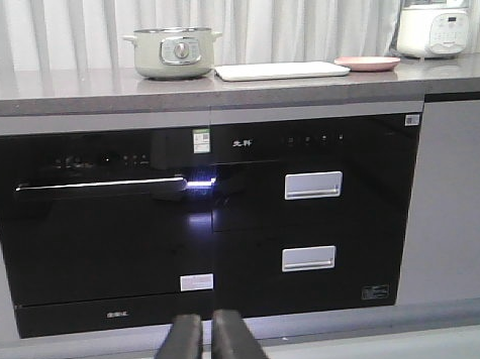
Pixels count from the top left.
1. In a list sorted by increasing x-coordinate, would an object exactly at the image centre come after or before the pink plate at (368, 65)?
before
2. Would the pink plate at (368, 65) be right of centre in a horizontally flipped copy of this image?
no
